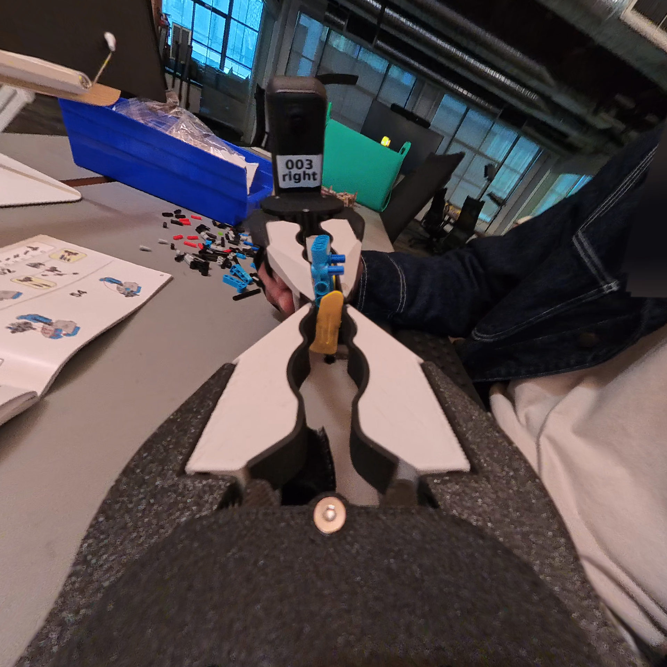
Is the grey table located at column 144, row 379 farther from the camera than the denim sleeve located at column 469, row 285, or is it the other way around?
The denim sleeve.
Is the blue beam located at column 320, row 263 at less than 0.3 meters from the camera? Return a boolean.
True
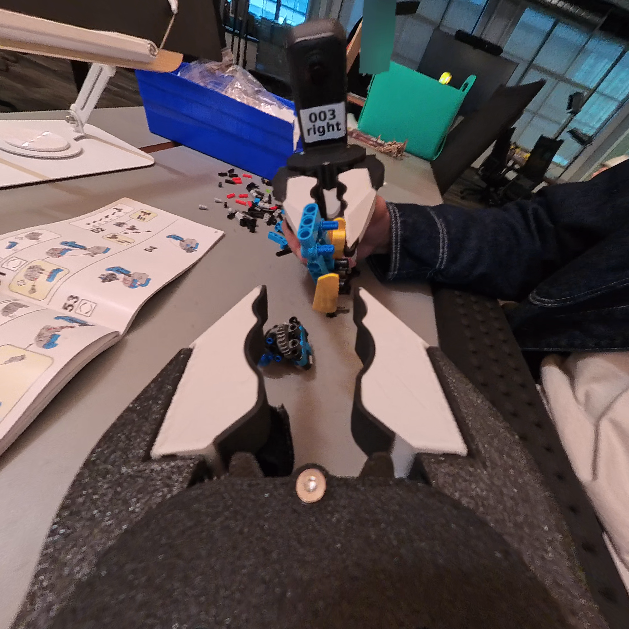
Is the open instruction booklet located at column 85, row 272 farther from the camera than the spot at column 365, row 91, or is it the other way around?
The spot at column 365, row 91.
Is the white label located at column 323, row 123 at less than 0.4 meters from the camera? Return a boolean.
True
